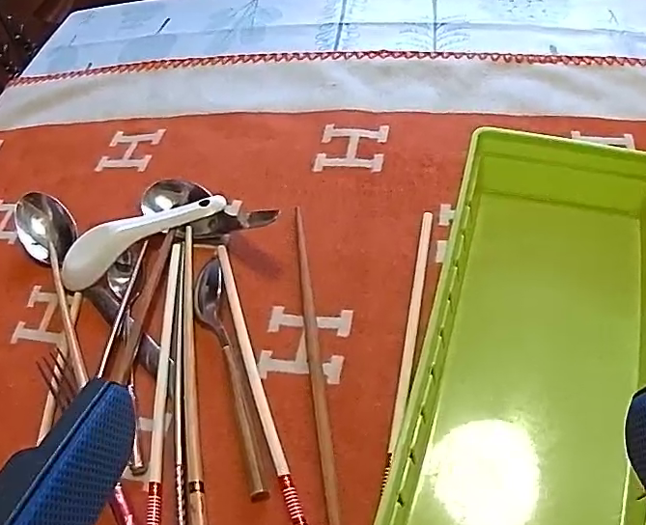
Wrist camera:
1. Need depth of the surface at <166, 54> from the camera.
20.5 in.
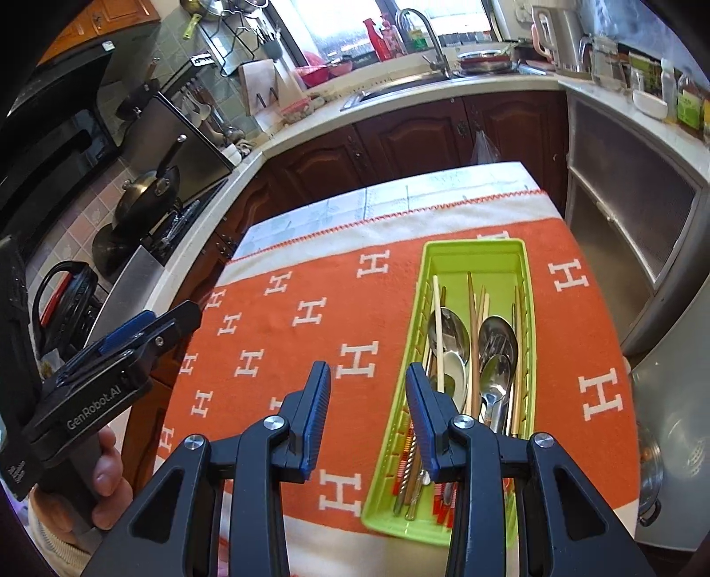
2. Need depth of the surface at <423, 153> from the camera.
32.5 in.
